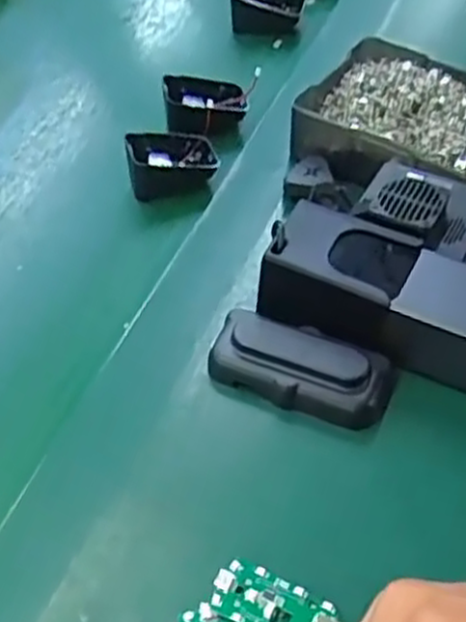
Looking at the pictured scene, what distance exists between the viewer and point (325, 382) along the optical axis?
1.429 ft

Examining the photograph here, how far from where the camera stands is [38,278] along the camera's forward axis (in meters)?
0.543

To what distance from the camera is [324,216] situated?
0.474 m

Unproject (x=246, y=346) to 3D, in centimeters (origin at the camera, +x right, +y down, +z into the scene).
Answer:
(0.8, 2.2, 44.9)

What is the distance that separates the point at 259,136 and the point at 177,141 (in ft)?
0.213

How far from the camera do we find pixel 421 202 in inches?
19.19

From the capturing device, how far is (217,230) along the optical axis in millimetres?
562

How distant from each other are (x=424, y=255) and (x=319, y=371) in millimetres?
95

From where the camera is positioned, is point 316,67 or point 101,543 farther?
point 316,67

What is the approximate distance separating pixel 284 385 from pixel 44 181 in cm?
29.9

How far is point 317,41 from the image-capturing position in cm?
76.0

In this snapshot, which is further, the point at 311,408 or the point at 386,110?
the point at 386,110

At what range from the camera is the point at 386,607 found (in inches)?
9.61

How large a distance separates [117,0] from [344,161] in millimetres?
651

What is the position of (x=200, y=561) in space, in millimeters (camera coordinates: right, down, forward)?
(-17, 135, 388)

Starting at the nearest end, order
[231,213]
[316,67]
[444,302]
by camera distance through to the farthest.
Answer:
[444,302] → [231,213] → [316,67]

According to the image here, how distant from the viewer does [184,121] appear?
625 mm

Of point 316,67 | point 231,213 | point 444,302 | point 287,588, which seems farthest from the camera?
point 316,67

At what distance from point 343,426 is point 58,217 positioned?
28.9cm

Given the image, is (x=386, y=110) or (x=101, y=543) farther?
(x=386, y=110)

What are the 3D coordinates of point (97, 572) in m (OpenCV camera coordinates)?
(-0.073, 0.141, 0.382)

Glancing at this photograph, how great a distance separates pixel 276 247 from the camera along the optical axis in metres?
0.460

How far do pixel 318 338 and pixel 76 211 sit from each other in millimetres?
243
